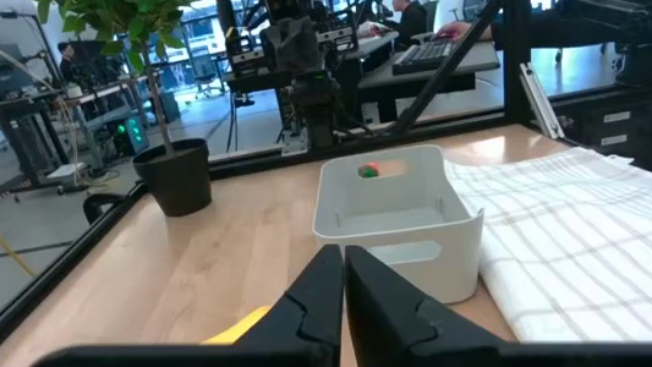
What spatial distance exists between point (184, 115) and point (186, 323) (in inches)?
173.06

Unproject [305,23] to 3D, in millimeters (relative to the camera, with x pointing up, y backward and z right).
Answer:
(208, -524, -28)

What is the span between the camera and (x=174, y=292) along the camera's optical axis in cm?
41.4

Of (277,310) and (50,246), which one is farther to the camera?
(50,246)

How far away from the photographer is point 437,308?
7.0 centimetres

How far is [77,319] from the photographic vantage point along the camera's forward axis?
399 mm

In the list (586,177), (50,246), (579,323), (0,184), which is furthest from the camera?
(0,184)

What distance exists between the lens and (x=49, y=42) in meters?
3.82

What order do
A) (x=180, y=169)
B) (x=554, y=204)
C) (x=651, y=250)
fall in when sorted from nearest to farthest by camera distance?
(x=651, y=250) → (x=554, y=204) → (x=180, y=169)

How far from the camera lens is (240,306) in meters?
0.37

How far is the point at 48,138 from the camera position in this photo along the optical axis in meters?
3.79

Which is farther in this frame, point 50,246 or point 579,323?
point 50,246

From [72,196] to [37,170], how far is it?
2.024 ft

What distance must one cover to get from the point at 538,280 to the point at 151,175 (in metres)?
0.51

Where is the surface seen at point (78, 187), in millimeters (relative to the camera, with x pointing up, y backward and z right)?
(-40, -3652, -2356)

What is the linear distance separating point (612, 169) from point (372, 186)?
27.6cm

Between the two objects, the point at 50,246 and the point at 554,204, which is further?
the point at 50,246

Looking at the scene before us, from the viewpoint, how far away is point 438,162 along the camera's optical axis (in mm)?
444

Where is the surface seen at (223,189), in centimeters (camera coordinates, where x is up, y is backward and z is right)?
(-1.0, -69.0, -18.1)

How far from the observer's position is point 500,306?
0.993 feet

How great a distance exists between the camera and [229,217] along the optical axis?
57.3cm

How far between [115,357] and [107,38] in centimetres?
60.1

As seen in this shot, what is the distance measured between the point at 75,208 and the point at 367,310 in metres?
3.80
